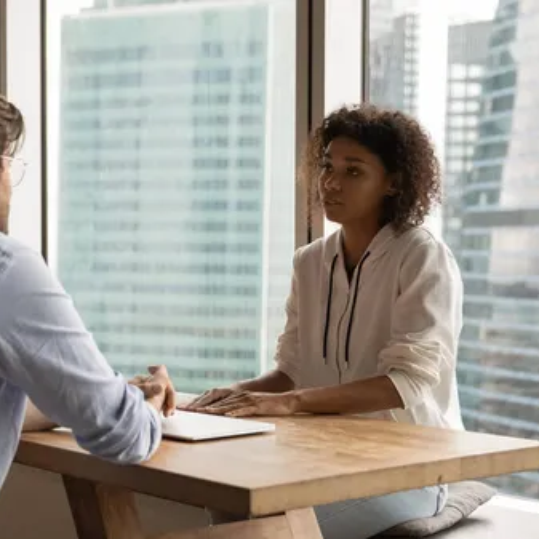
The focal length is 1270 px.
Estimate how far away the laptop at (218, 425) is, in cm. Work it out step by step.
Endpoints: (162, 418), (271, 432)
Physical size ≈ 18.8 cm
Size in pixels = √((271 − 162)² + (432 − 418)²) = 110 px
Distance from the camera = focal length × physical size ÷ size in pixels = 1270 × 18.8 ÷ 110 = 217.1 cm
